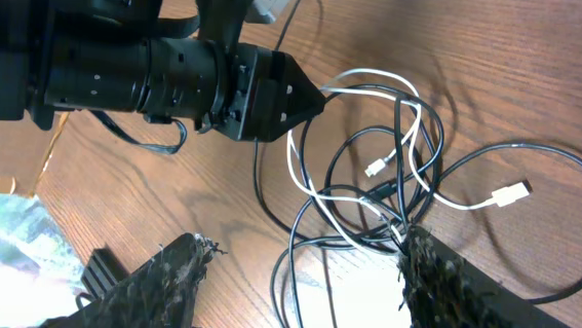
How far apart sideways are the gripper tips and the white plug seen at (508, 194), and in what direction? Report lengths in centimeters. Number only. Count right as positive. +19.0
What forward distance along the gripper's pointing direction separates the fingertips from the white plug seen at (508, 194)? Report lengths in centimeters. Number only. 17.6
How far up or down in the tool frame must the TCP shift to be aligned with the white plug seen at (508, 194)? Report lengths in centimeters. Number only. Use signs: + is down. +9.3
